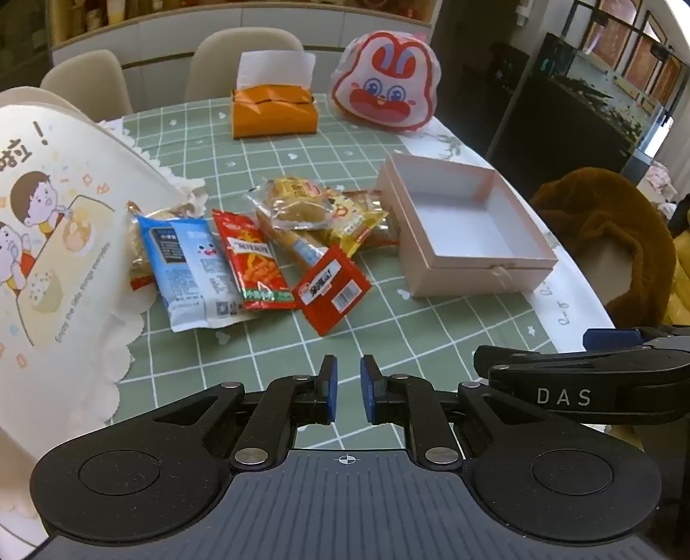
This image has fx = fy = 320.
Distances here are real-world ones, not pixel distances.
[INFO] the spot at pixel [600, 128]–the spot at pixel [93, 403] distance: 2348 millimetres
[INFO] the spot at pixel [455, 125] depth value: 2196 millimetres
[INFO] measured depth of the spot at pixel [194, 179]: 410 millimetres
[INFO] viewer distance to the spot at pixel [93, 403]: 216 millimetres
